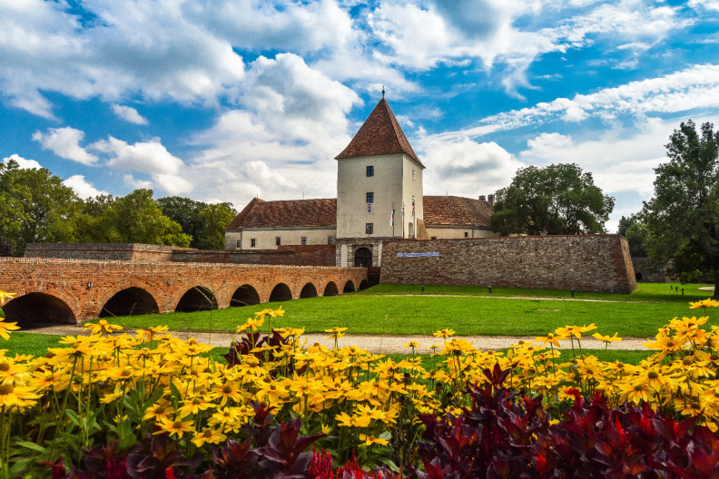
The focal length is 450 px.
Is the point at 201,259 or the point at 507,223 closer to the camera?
the point at 201,259

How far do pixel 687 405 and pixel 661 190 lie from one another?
28.8 meters

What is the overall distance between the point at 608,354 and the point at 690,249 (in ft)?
79.3

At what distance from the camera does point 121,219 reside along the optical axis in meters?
50.9

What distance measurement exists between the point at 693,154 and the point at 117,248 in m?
41.6

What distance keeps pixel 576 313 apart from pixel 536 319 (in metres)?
3.17

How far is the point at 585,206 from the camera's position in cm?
4494

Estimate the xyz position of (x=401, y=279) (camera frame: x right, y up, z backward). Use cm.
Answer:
(334, -320, -3569)

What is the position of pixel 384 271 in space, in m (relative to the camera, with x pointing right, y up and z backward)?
(2.01, -2.60, -36.41)

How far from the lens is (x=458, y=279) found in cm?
3438

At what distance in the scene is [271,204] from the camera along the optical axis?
53.7 m

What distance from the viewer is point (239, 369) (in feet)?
7.55

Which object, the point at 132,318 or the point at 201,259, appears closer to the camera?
the point at 132,318

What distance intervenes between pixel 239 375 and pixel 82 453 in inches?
25.3

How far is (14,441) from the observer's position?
5.64 feet

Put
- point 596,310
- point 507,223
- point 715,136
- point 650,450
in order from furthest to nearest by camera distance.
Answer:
point 507,223 → point 715,136 → point 596,310 → point 650,450

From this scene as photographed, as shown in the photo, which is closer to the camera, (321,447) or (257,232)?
(321,447)

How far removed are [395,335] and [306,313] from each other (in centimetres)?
536

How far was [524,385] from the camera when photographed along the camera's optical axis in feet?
9.07

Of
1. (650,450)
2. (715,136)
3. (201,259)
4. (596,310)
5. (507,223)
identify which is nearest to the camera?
(650,450)

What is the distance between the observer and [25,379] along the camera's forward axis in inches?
66.1

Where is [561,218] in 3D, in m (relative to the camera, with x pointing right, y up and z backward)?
(20.64, 2.18, -46.09)

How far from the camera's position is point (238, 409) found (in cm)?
176
